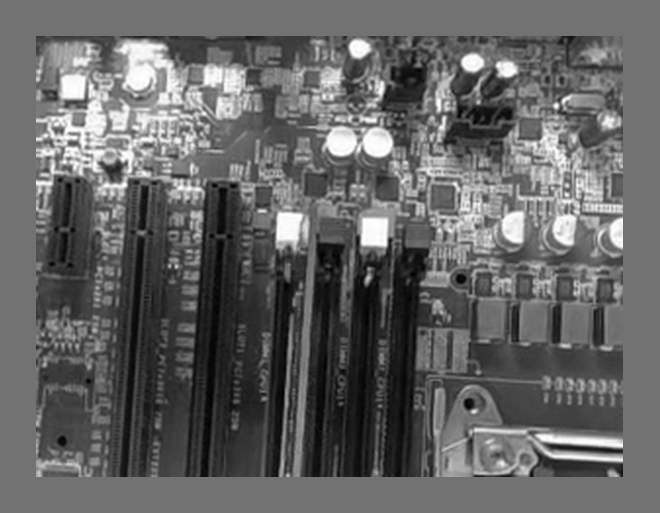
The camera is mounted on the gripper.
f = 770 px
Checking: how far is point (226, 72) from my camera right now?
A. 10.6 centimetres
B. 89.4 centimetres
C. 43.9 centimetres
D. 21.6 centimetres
D
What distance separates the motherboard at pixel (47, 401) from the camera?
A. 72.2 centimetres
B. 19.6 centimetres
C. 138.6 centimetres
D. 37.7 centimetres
B
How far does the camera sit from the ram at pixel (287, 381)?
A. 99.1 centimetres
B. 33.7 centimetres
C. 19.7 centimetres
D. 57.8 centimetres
C
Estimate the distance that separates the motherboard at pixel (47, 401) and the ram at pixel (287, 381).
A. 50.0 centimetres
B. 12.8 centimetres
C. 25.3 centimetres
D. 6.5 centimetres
D
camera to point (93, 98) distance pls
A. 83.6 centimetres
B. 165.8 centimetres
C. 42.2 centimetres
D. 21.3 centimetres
D
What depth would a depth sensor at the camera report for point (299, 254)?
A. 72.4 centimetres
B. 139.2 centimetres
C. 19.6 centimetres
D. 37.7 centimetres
C
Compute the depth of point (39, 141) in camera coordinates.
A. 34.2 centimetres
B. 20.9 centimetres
B
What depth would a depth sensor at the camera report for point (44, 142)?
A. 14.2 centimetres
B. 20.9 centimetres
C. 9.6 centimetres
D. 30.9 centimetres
B
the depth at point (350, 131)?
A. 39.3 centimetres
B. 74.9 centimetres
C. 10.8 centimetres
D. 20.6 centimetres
D
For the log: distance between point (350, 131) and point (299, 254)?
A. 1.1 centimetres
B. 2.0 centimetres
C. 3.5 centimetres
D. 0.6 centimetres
C
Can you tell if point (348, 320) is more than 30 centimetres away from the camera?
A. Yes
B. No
B
